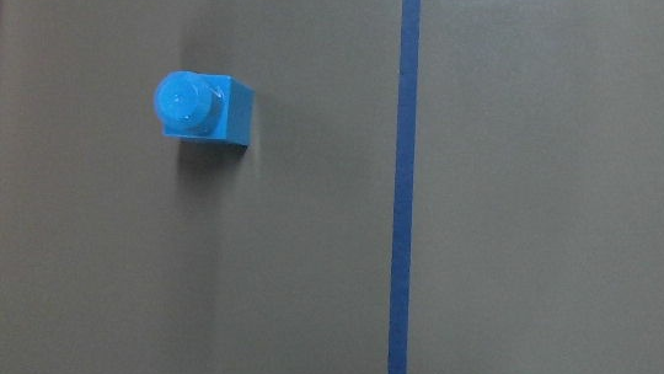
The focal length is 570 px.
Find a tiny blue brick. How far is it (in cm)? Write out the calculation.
Location: (201, 107)
Opposite edges: (199, 142), (206, 75)
Span in pixels = sqrt((206 - 199)^2 + (142 - 75)^2) = 67 px
Real span ≈ 3.2 cm
Distance = focal length * real span / span in pixels = 570 * 3.2 / 67 = 27.2 cm
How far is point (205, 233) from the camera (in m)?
0.307
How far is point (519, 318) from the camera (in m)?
0.295
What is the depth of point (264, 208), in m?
0.306
